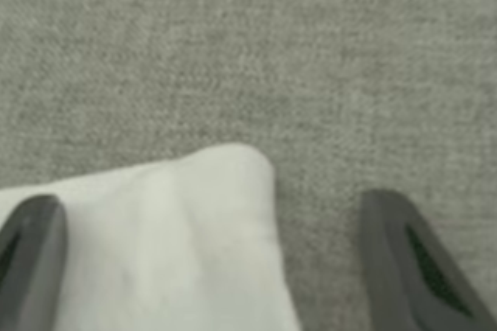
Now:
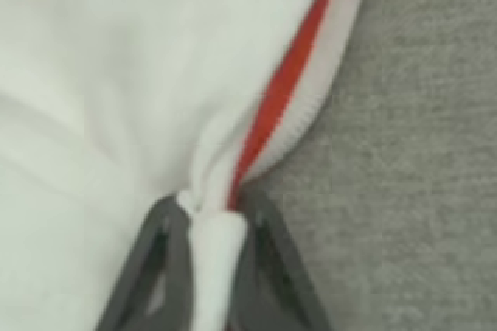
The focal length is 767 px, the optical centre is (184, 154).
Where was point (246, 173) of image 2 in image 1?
moved
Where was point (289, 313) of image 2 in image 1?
on the gripper
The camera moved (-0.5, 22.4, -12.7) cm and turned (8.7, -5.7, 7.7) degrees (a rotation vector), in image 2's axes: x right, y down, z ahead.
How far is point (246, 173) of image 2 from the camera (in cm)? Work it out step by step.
In image 1: it moved, so can't triangulate
Depth: about 9.8 cm
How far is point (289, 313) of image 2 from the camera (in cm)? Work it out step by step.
In image 1: it moves with the camera, so can't triangulate
Depth: about 8.0 cm
